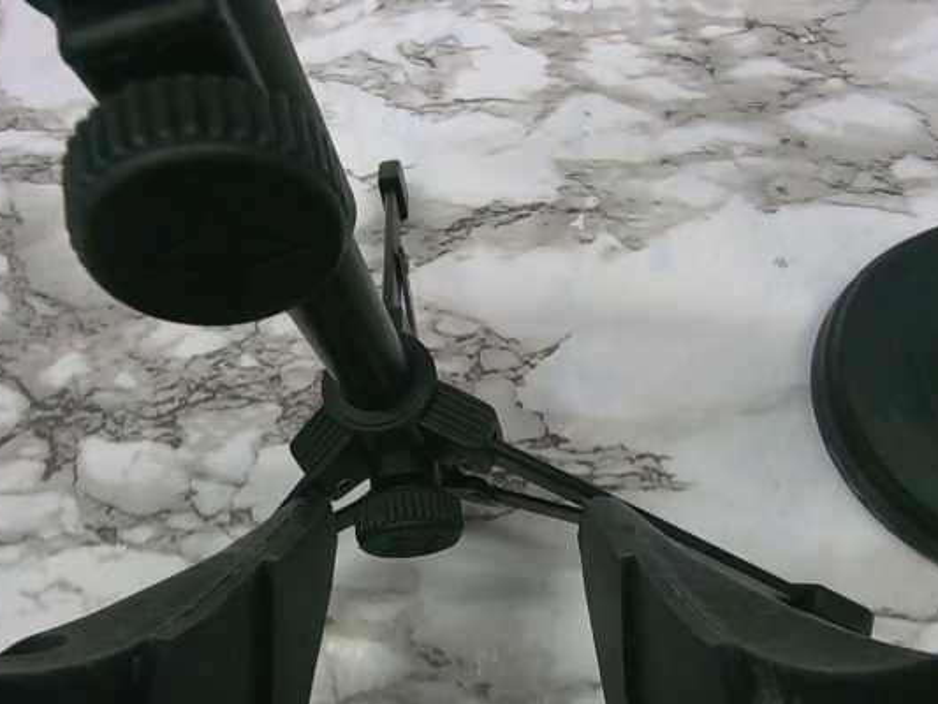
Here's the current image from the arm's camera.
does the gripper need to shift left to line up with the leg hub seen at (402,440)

yes

